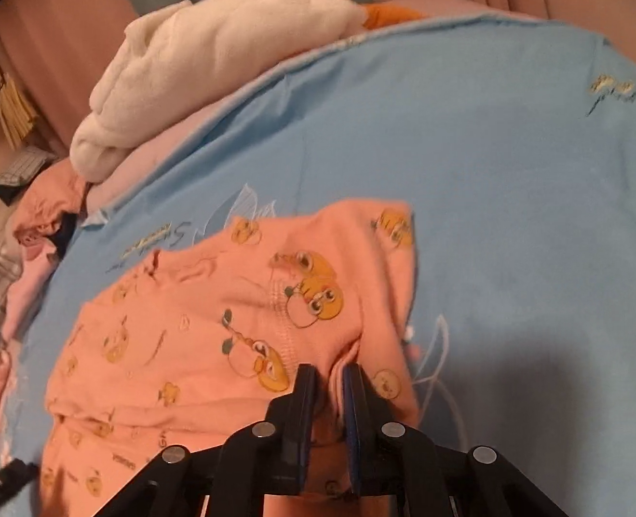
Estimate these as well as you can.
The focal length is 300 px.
Measured from the camera, pixel x=454, y=232 is 5.6 inches away.
In the depth comparison of the garment at x=219, y=333 and pixel x=202, y=437, the closer one is pixel x=202, y=437.
Along the camera's viewing axis, pixel x=228, y=398 is 4.7 inches out.
The depth of pixel x=335, y=293 is 5.3 inches.
Seen from the camera, pixel x=464, y=101 lies at a depth of 8.0 inches.
The depth at pixel x=420, y=204 is 6.4 inches.
Pixel x=427, y=151 is at a depth of 7.5 inches.
